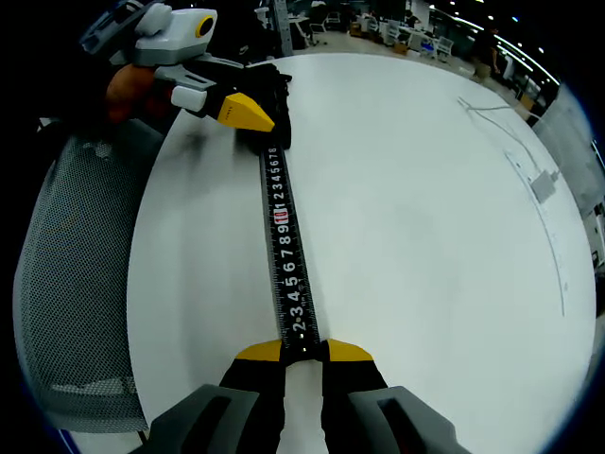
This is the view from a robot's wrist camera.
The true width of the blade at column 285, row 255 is 21 millimetres.
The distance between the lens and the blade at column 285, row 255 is 122 millimetres.
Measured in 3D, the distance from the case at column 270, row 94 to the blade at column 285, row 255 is 154 millimetres.
